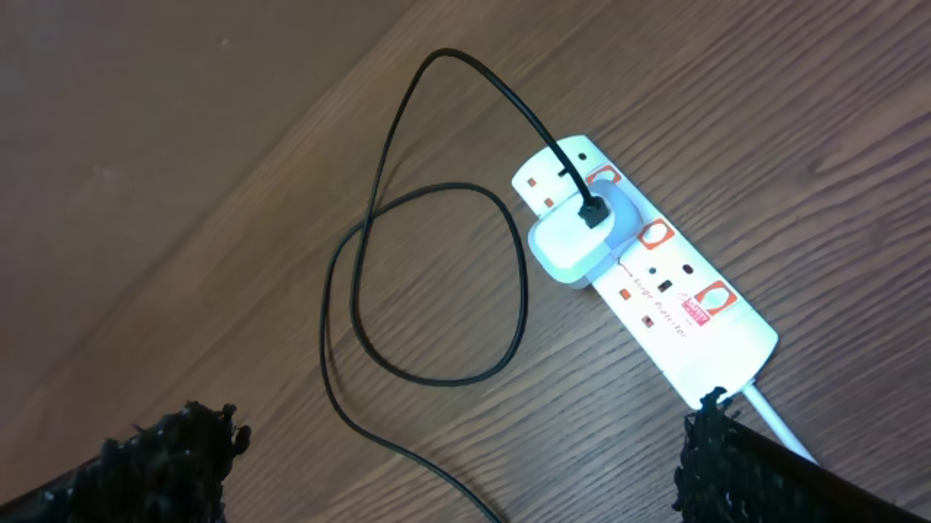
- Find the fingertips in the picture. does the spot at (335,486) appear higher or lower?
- lower
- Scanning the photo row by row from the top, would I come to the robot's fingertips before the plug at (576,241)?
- no
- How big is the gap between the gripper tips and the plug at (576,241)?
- roughly 221 mm
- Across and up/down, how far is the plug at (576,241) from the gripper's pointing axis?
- right 71 mm / down 43 mm
